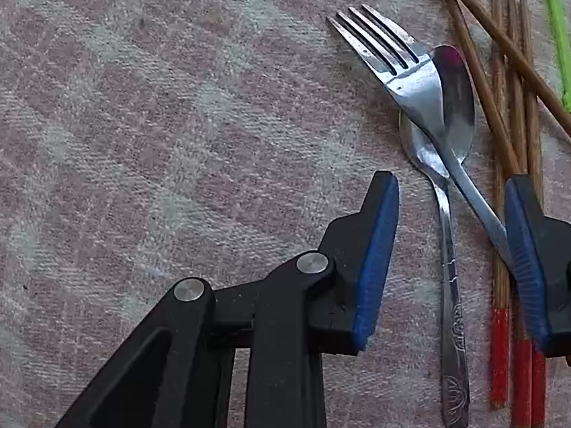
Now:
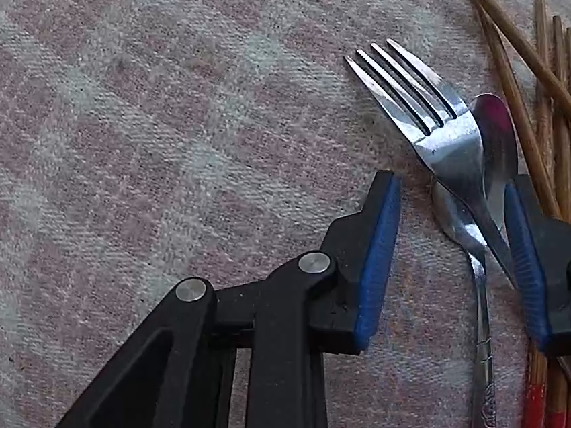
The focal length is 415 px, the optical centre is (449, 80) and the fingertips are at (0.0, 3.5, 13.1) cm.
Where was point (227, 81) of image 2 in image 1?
[231, 35]
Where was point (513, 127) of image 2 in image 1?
[469, 76]
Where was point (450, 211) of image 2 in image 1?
[415, 142]
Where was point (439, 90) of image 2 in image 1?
[409, 47]
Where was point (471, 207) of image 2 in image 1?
[435, 141]
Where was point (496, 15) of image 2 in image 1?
out of view
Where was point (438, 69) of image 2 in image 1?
[406, 29]
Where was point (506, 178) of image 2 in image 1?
[463, 117]
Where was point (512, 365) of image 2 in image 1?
[477, 289]
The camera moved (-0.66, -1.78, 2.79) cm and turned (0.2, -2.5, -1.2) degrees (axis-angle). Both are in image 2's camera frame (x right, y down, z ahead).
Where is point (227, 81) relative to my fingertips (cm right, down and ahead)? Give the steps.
Match in image 1: (231, 35)
Lens distortion: too large to triangulate
Estimated depth ≈ 11.1 cm
Right of the camera ≈ -6.6 cm
Down from the camera ≈ 0.0 cm
From the fingertips = (right, down, depth) − fingertips = (-6.6, 0.0, 11.1) − (0.0, 3.5, 13.1) = (-6.6, -3.5, -2.0) cm
Between the fingers? no
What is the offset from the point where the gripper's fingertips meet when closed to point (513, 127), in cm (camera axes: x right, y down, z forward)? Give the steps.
Match in image 1: (469, 76)
Lens distortion: small
With the camera's turn undone = (469, 76) rotated by (-0.2, 2.5, 1.2) degrees = (487, 78)
Disparity in y = 78 − 127 = -49 px
Pixels from centre = 78 − 80 = -2 px
Depth = (focal length × move down − pixels from centre × move ahead) ÷ disparity = (415 × (-1.78) − (-2) × 2.79) ÷ (-49) = (-738.7 − (-5.58)) ÷ (-49) = -733.12 ÷ (-49) = 15.0 cm
Right of the camera = (x − centre x) × depth ÷ focal length = (513 − 449) × 15.0 ÷ 415 = 2.3 cm
Down from the camera = (y − centre y) × depth ÷ focal length = (127 − 80) × 15.0 ÷ 415 = 1.7 cm
From the fingertips = (right, down, depth) − fingertips = (2.3, 1.7, 15.0) − (0.0, 3.5, 13.1) = (2.3, -1.8, 1.9) cm
Between the fingers? no
